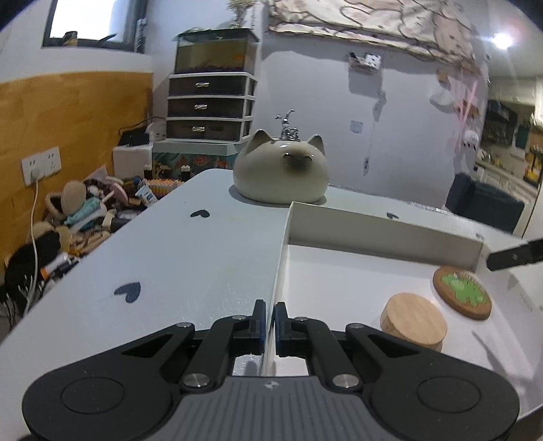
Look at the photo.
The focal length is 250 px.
**Question:** In the photo, is the ceramic cat-shaped pot @ (x=279, y=169) right or left of the shallow white box @ (x=383, y=233)?
**Answer:** Left.

**Question:** Looking at this image, is the ceramic cat-shaped pot @ (x=279, y=169) placed to the right or the left of the cork coaster @ (x=461, y=291)?
**Answer:** Left.

**Question:** Moving the ceramic cat-shaped pot @ (x=279, y=169) toward the round wooden block @ (x=412, y=321): is that a move to the left or to the right in this view?
**Answer:** Right.

**Question:** In the image, should the shallow white box @ (x=383, y=233) move up or down to reach the round wooden block @ (x=412, y=321)?
**Answer:** Down.

**Question:** In the image, to move the cork coaster @ (x=461, y=291) to the ceramic cat-shaped pot @ (x=279, y=169), is the direction down or up?
**Answer:** Up.

**Question:** Thinking about the round wooden block @ (x=412, y=321), would the ceramic cat-shaped pot @ (x=279, y=169) need to go farther away from the camera or closer to the camera to end up in the same spot?
**Answer:** Closer.

**Question:** Does the round wooden block @ (x=412, y=321) have to move farther from or closer to the camera to get to the shallow white box @ (x=383, y=233)?
**Answer:** Farther.

